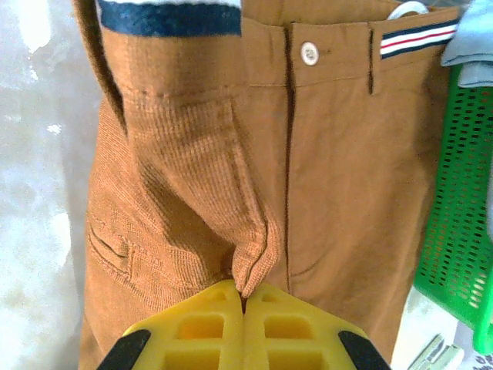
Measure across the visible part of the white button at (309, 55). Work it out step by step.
Real size: about 1.5 cm
Edges: (309, 42), (309, 65)
Apparent size = 65 - 42 = 23 px
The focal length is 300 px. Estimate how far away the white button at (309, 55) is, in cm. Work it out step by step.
Distance = focal length * real size / apparent size = 300 * 1.5 / 23 = 19.6 cm
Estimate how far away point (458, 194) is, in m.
0.318
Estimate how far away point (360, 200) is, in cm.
27.3
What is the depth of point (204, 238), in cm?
9.7
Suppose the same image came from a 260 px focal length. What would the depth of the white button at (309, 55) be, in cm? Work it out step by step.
Distance = focal length * real size / apparent size = 260 * 1.5 / 23 = 17.0 cm
